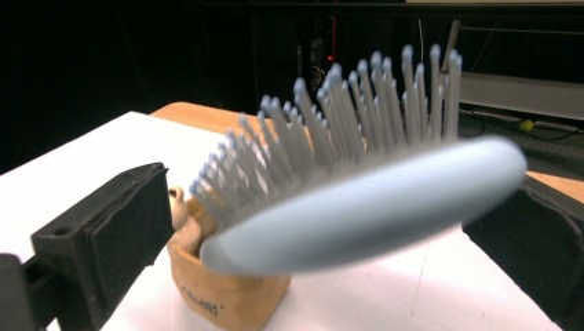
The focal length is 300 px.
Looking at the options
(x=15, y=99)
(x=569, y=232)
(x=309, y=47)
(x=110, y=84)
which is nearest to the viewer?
(x=569, y=232)

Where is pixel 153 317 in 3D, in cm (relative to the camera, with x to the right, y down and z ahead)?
(-10.3, 11.4, 22.2)

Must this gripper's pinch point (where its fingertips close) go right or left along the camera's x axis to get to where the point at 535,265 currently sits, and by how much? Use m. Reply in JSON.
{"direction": "right", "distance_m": 0.047}

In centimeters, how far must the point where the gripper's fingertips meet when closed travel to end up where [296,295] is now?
14.9

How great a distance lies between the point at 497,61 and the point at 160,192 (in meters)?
1.67

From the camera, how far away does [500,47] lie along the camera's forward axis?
4.339ft

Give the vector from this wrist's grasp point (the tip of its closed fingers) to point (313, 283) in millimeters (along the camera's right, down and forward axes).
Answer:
(8, 87, 124)

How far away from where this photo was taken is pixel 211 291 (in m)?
0.17

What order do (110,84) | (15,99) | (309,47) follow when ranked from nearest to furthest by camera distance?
(15,99) < (110,84) < (309,47)

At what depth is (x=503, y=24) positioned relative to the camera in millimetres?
1268

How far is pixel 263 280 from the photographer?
182 mm

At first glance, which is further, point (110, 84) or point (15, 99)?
point (110, 84)

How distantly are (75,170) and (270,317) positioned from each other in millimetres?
340

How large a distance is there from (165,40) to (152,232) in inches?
58.19

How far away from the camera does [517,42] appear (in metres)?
1.28

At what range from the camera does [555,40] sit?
1224mm

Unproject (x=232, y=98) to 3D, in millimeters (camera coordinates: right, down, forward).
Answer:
(-295, -330, 1484)

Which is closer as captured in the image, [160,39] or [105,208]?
[105,208]

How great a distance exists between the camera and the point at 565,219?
0.06m

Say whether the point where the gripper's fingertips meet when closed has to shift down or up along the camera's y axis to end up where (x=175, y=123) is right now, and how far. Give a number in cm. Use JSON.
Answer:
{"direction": "up", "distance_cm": 7.4}

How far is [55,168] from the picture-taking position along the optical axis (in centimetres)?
39.8

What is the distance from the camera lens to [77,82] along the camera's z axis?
3.470 feet

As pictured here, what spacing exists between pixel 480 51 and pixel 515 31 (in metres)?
0.14

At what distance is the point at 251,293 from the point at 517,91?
5.336 ft

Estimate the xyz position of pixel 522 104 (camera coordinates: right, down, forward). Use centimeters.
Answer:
(106.2, -28.0, 136.4)

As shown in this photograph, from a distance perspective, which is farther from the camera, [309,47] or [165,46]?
[309,47]

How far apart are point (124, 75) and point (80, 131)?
284mm
